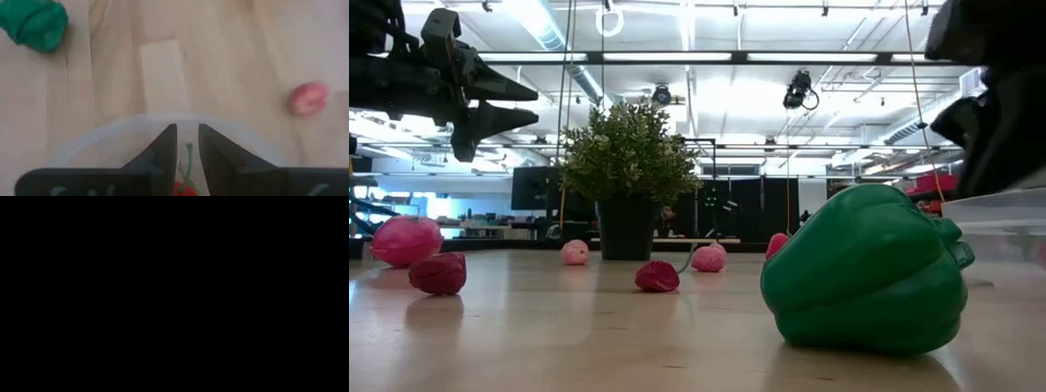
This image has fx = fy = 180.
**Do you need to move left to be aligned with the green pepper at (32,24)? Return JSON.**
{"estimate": true}

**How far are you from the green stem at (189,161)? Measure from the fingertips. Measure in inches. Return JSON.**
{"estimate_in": 2.4}

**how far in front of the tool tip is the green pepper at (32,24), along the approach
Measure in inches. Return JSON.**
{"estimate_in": 2.9}

